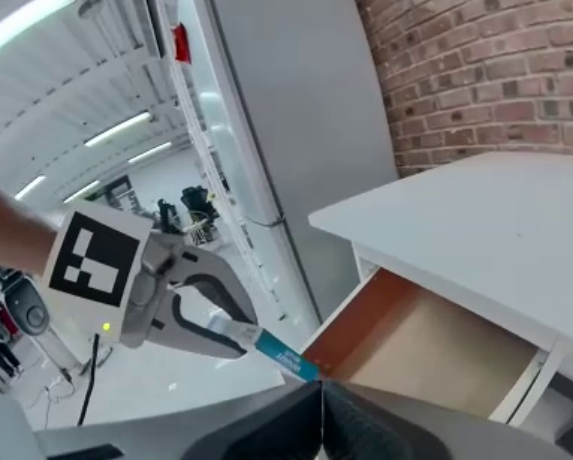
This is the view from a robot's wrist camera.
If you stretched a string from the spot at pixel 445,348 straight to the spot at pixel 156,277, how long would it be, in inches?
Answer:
15.6
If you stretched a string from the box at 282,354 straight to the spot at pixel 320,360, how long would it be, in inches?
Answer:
9.9
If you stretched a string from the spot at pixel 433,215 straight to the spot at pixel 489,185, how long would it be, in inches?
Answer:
5.9
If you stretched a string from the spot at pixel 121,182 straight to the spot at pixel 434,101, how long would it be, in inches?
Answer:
238.3
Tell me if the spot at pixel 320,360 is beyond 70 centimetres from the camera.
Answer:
no
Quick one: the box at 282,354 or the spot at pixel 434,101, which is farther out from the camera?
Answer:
spot at pixel 434,101
